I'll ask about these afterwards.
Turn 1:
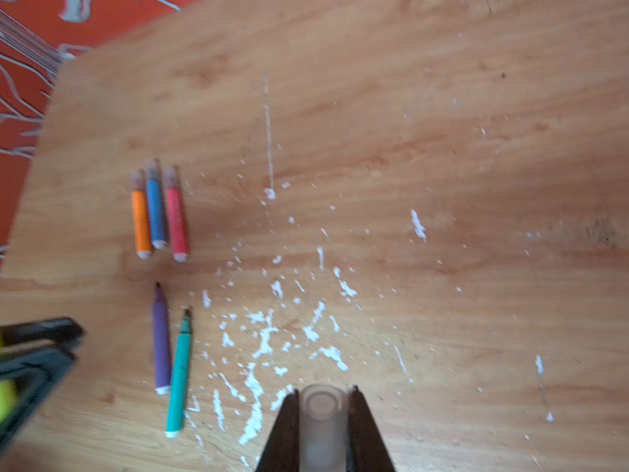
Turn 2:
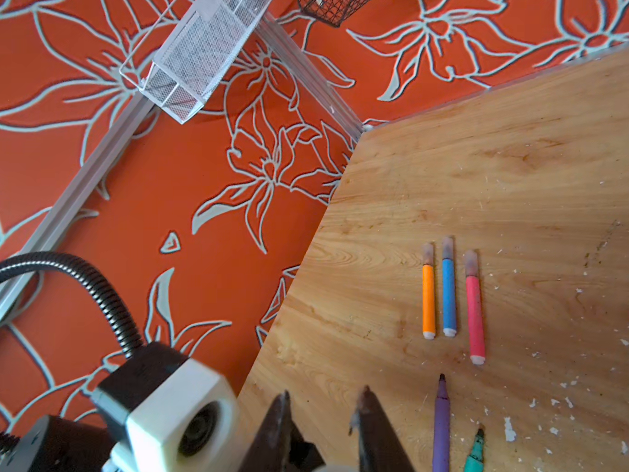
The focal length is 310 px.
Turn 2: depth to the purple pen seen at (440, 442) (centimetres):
32
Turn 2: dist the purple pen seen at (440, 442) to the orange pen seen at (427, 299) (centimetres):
16
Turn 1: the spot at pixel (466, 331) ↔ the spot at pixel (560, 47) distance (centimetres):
26
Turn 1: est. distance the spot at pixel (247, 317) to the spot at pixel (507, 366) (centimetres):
25
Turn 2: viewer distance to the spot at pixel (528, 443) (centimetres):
28
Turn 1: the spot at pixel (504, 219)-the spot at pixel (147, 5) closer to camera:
spot at pixel (504, 219)
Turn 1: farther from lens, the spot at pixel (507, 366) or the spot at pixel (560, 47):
spot at pixel (560, 47)
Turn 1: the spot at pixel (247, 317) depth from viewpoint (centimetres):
34
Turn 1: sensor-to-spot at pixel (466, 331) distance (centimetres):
25
